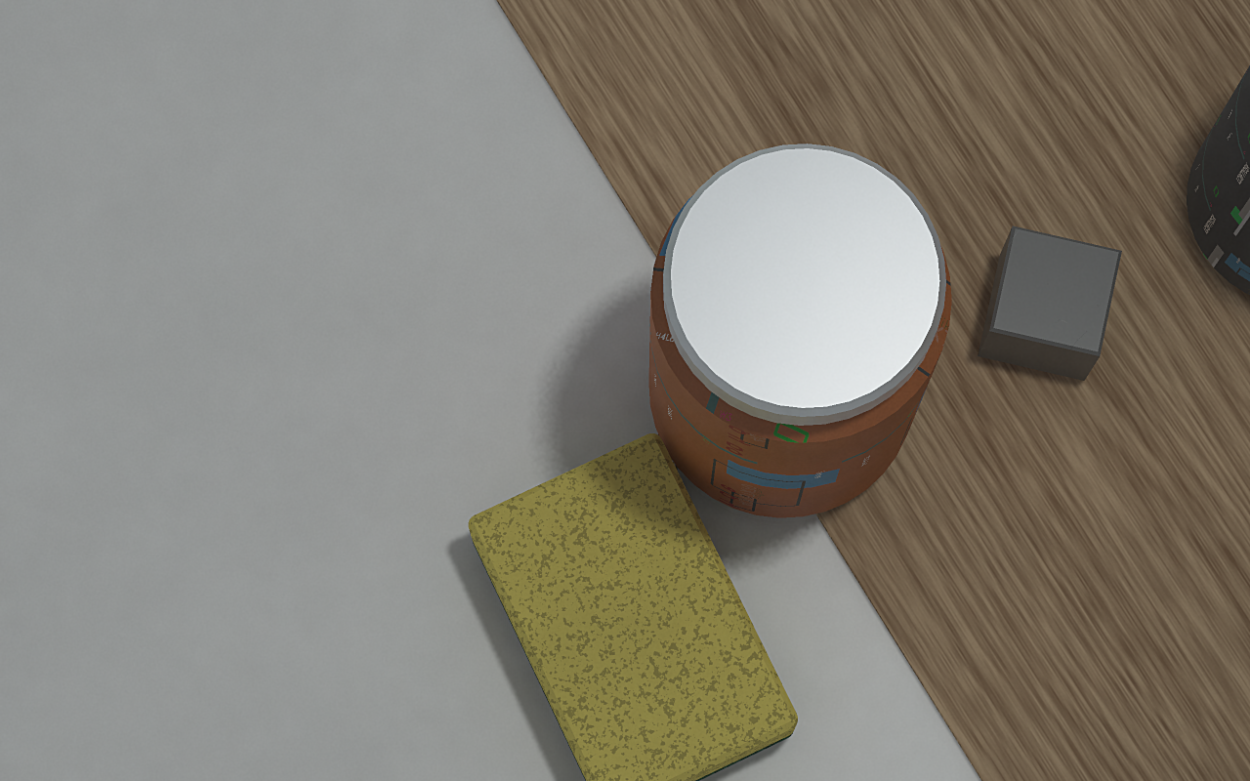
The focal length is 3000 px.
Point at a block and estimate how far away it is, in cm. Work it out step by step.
Pixel: (1050, 303)
Edges: (1035, 369), (1065, 238)
Apparent span = √((1065 − 1035)² + (369 − 238)²) = 134 px
Actual span ≈ 4.4 cm
Distance from the camera = focal length × actual span ÷ apparent span = 3000 × 4.4 ÷ 134 = 98.5 cm
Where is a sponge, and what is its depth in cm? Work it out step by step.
Pixel: (633, 621)
Edges: (534, 672), (730, 580)
Apparent span = √((730 − 534)² + (672 − 580)²) = 217 px
Actual span ≈ 6.6 cm
Distance from the camera = focal length × actual span ÷ apparent span = 3000 × 6.6 ÷ 217 = 91.2 cm
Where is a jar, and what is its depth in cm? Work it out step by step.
Pixel: (794, 328)
Edges: (654, 272), (927, 386)
Apparent span = √((927 − 654)² + (386 − 272)²) = 296 px
Actual span ≈ 8.2 cm
Distance from the camera = focal length × actual span ÷ apparent span = 3000 × 8.2 ÷ 296 = 83.1 cm
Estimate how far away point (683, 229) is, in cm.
82.0
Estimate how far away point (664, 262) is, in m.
0.836
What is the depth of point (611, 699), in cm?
90.4
